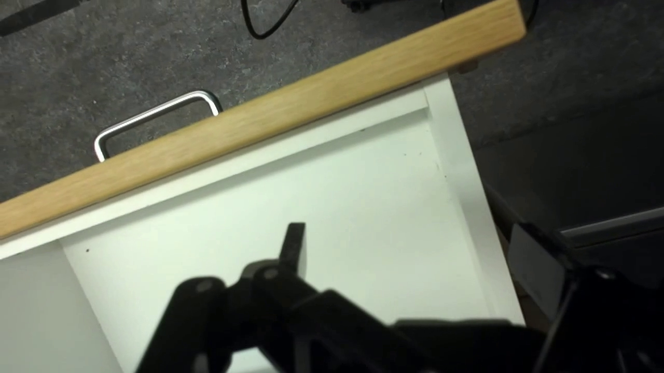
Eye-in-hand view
Question: Does the spot at pixel (42, 163) or the spot at pixel (331, 300) sit farther from the camera? Reply in plain English.
Answer: Comparing how far the spot at pixel (42, 163) and the spot at pixel (331, 300) are from the camera, the farther is the spot at pixel (42, 163).

Question: Does the spot at pixel (90, 159) appear deeper in the image than the spot at pixel (64, 257)?
Answer: yes

Question: Can you tell if the spot at pixel (22, 21) is closer to the camera than the spot at pixel (548, 160)?
Answer: no

Question: Checking: how far is the spot at pixel (101, 83) from my camera right now in millimeters? Reply in plain English.
Answer: In this image, the depth of the spot at pixel (101, 83) is roughly 1138 mm.

Question: Measure the straight-line distance from the spot at pixel (90, 159) to the spot at pixel (101, 83). I need it in millimeters. Reply in plain English.
Answer: The distance of the spot at pixel (90, 159) from the spot at pixel (101, 83) is about 243 mm.

Question: How far is the spot at pixel (548, 160) from the spot at pixel (42, 163) in millimeters? Reply in plain English.
Answer: The spot at pixel (548, 160) and the spot at pixel (42, 163) are 1439 mm apart.

